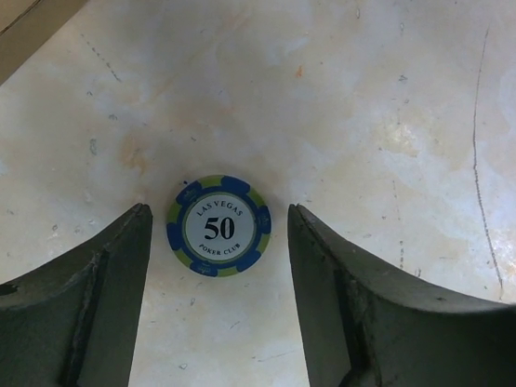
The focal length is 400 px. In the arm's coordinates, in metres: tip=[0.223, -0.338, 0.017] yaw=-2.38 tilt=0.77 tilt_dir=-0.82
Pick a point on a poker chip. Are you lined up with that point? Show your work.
Poker chip: pixel (218, 228)
Going straight down, the gripper lands at: (218, 213)
Offset right in the picture ≈ 0.000 m
Offset up in the picture ≈ -0.006 m
Picture right, in the arm's axes = (cos(yaw), sin(yaw)) = (cos(-2.38), sin(-2.38)) = (-0.724, -0.690)
Picture up, in the arm's axes = (-sin(yaw), cos(yaw)) = (0.690, -0.724)
Move = offset right × picture right + offset up × picture up = 0.000 × (-0.724, -0.690) + (-0.006) × (0.690, -0.724) = (-0.004, 0.004) m
New position = tip + move = (0.223, -0.338) + (-0.004, 0.004) = (0.219, -0.334) m
Distance to move = √((-0.004)² + 0.004²) = 0.006 m
Lined up (within 0.02 m)? 0.006 < 0.02, so yes
